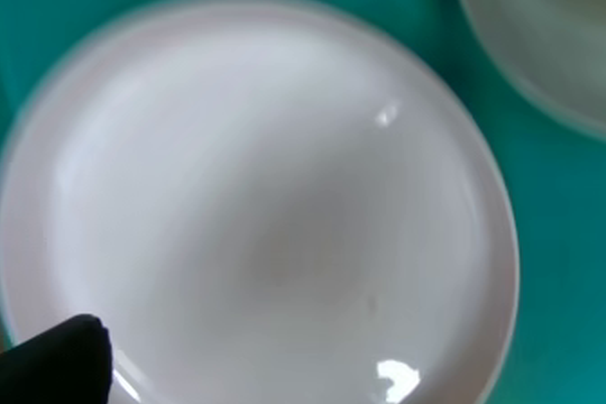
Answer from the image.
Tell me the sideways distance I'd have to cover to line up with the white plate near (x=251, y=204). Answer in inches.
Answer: 1.9 in left, roughly.
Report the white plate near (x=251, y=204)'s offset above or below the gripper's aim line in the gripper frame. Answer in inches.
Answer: Move the gripper 1.6 in down.
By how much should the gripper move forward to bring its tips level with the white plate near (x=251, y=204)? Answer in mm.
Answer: Close to 109 mm.
